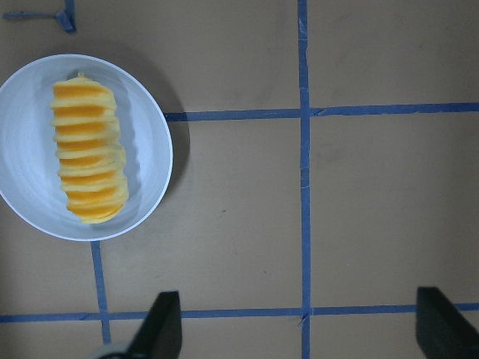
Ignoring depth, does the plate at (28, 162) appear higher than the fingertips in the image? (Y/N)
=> Y
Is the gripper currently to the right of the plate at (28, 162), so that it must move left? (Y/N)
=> Y
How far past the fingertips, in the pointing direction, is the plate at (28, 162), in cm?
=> 27.8
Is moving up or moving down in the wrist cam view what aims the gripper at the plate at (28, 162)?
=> up
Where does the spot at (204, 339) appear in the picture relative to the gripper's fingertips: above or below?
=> below
